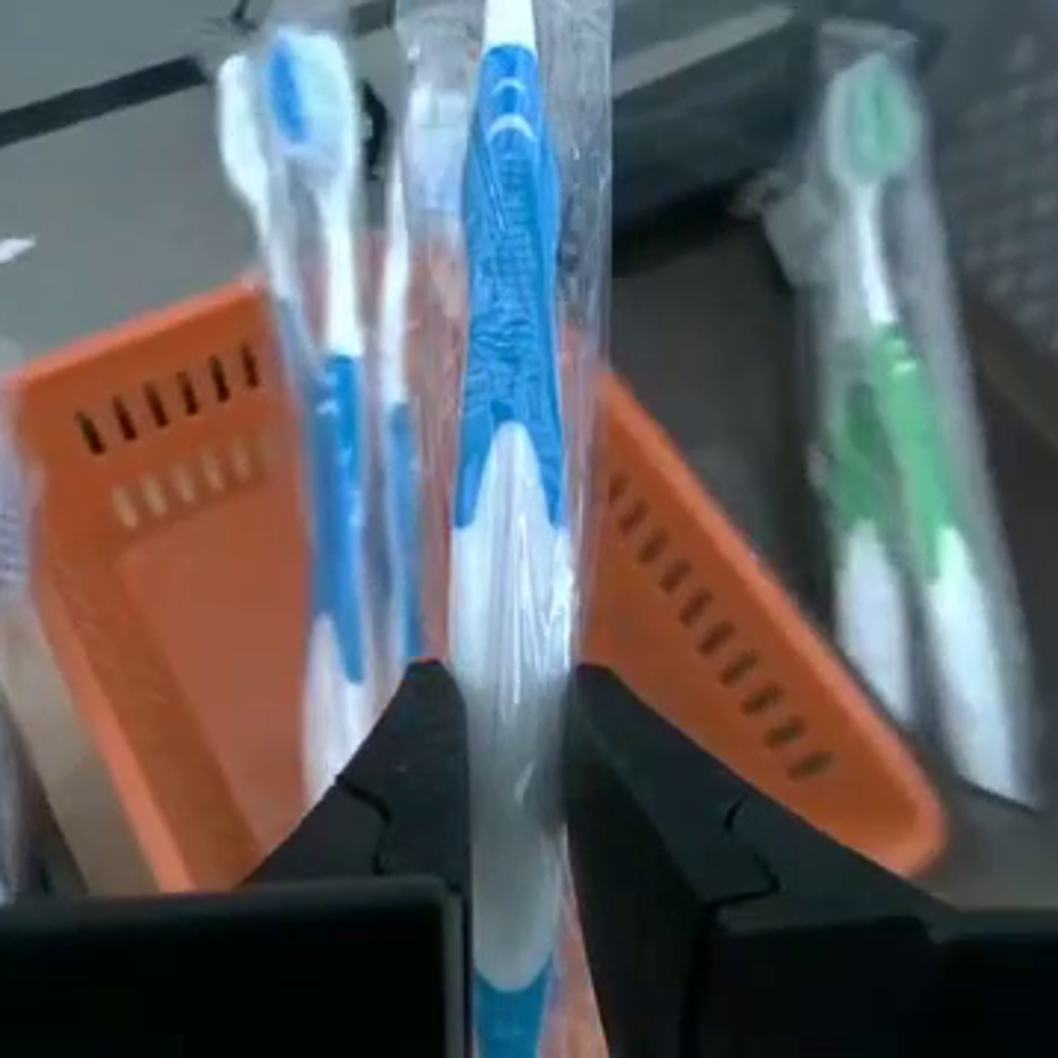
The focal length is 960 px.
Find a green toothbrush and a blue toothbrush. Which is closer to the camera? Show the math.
Green toothbrush: pixel (908, 512), depth ≈ 20.7 cm
Blue toothbrush: pixel (515, 580), depth ≈ 10.0 cm
Comparison: 10.0 < 20.7
Closer: blue toothbrush
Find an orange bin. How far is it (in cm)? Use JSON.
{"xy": [155, 406], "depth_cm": 19.9}
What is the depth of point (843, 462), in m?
0.218
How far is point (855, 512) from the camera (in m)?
0.214
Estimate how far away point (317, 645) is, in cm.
16.3
